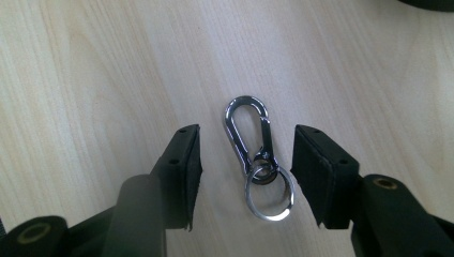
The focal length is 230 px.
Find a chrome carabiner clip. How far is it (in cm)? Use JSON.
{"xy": [263, 163], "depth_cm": 12.9}
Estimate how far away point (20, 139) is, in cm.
12.5
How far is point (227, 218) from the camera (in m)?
0.132
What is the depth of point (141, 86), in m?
0.128
